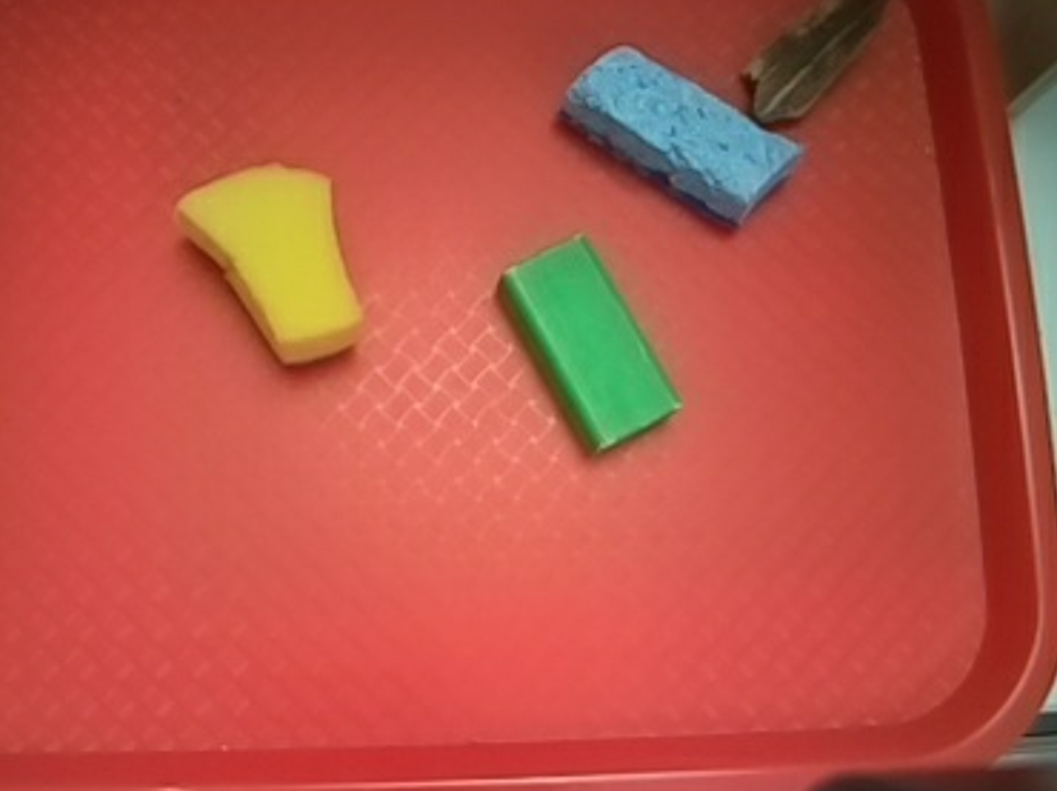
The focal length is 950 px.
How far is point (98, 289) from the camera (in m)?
0.302
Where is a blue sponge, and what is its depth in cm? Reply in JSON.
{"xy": [681, 132], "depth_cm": 29.6}
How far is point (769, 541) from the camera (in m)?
0.296
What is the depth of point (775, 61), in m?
0.306
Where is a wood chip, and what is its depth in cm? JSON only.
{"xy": [821, 44], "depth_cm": 30.7}
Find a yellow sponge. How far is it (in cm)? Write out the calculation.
Pixel: (278, 258)
Endpoints: (244, 169), (309, 364)
Span in pixels = sqrt((309 - 244)^2 + (364 - 169)^2) = 206 px
Actual span: about 6.5 cm
Depth = focal length * actual span / span in pixels = 950 * 6.5 / 206 = 30.0 cm
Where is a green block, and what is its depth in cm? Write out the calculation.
Pixel: (589, 344)
Endpoints: (536, 256), (639, 434)
Span in pixels = sqrt((639 - 536)^2 + (434 - 256)^2) = 206 px
Actual span: about 6.4 cm
Depth = focal length * actual span / span in pixels = 950 * 6.4 / 206 = 29.5 cm
